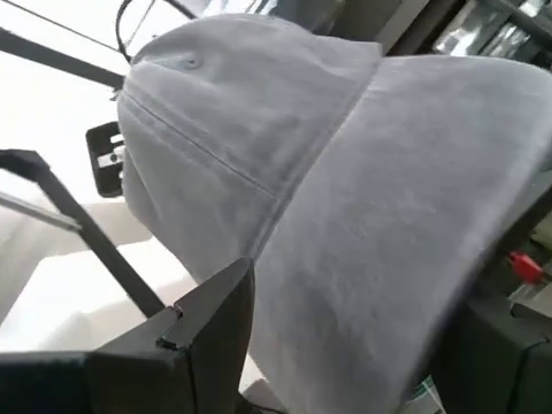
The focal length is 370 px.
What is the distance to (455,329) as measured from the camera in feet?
0.250

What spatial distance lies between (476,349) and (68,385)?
67mm

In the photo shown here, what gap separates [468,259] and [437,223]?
0.040 feet

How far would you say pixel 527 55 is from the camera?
3227 mm

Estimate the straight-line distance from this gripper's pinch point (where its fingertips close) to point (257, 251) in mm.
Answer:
33

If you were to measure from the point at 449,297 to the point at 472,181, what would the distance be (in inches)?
1.20

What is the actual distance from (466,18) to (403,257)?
13.966 feet

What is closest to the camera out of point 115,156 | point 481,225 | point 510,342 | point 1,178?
point 510,342

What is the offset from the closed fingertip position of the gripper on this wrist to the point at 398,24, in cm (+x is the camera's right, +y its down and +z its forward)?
(102.0, -156.1, 296.8)

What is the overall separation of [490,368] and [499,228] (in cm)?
3.2

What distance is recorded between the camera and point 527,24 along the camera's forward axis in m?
3.152

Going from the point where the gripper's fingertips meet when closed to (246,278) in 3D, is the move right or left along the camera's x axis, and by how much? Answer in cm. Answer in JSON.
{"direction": "left", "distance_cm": 2.5}

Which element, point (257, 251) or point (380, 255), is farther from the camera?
point (257, 251)

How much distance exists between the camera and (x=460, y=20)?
3.506 metres

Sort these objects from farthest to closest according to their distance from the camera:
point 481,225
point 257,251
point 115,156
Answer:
point 115,156, point 257,251, point 481,225

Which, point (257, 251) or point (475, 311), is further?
point (257, 251)

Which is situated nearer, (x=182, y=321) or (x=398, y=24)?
(x=182, y=321)

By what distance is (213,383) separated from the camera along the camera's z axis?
7.1cm

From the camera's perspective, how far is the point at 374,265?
99 mm

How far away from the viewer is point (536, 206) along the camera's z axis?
90.7 cm

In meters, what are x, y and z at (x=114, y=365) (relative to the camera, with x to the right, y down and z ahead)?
(-0.017, 0.016, 0.040)

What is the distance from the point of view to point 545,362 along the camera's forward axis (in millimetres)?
52

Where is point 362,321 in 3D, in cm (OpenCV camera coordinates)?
(2.3, 3.0, 9.8)

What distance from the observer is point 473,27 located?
3438 millimetres

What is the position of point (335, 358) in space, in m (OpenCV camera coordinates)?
(0.017, 0.042, 0.103)

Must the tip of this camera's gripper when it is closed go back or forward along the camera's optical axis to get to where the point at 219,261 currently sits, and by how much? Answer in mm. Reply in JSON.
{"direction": "forward", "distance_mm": 41}
